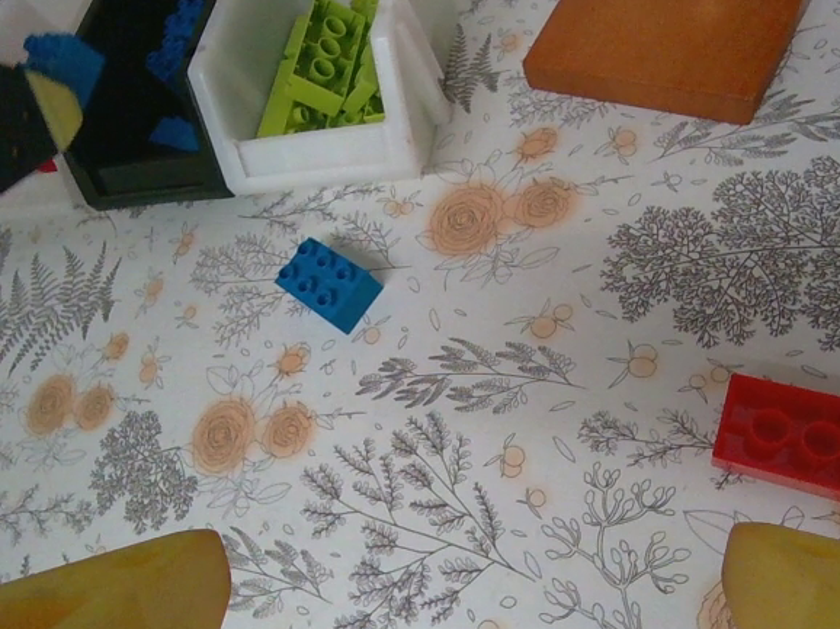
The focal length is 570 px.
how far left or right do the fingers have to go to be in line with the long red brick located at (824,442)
118 millimetres right
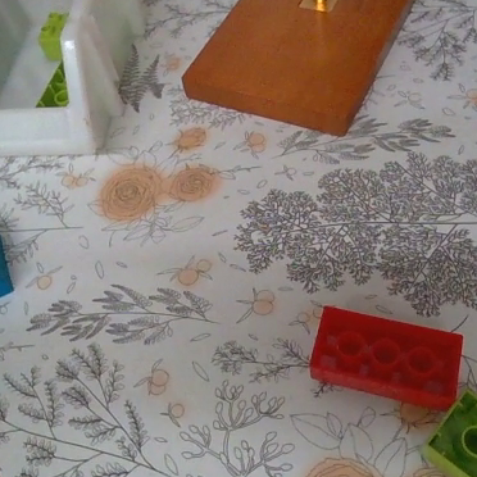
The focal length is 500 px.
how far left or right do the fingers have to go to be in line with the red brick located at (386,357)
67 millimetres right
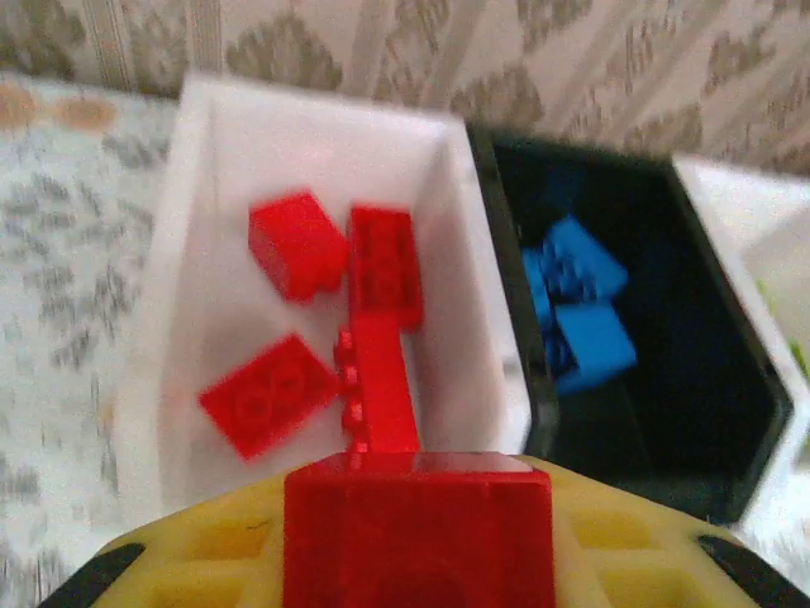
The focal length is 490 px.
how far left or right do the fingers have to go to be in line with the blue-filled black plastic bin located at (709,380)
133 millimetres right
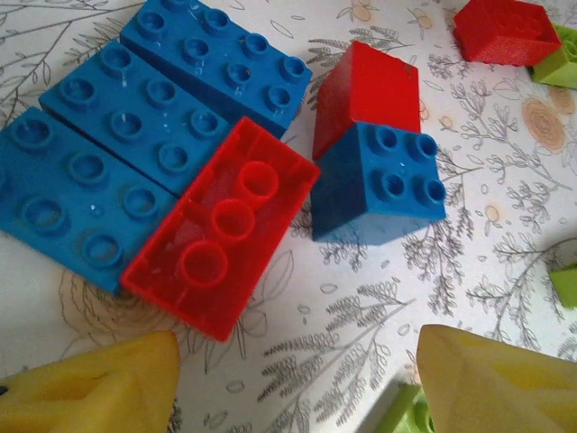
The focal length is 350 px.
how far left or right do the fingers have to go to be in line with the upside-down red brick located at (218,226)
24 millimetres left
